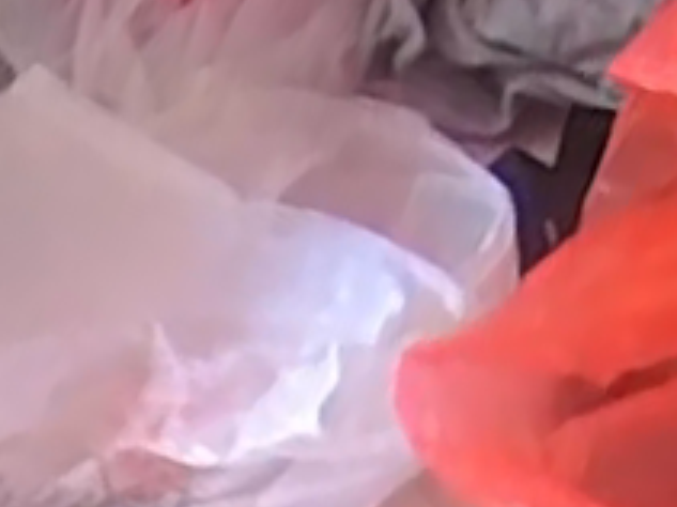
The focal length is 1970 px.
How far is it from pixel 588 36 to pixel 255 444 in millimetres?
260

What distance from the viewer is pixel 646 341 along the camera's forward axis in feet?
2.17

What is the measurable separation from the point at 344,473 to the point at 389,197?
0.17 metres

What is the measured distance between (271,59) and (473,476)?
0.31 m

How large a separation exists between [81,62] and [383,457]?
0.842 ft

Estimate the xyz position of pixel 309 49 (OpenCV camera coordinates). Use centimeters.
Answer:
(-1.3, -9.1, 88.5)

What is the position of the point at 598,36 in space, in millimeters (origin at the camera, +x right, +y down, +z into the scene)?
(115, -97, 869)

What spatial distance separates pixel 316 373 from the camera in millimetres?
728

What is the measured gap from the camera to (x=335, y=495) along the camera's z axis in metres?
0.72

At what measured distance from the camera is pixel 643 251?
67.7 cm

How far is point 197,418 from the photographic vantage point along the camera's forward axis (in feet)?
2.44

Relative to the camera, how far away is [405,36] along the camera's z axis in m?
0.90

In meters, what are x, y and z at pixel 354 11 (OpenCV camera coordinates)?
(0.007, -0.110, 0.900)

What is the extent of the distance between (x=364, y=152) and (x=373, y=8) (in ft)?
0.27

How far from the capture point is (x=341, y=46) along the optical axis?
0.89m

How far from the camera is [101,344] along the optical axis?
2.515 ft

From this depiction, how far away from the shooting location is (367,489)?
0.73 meters
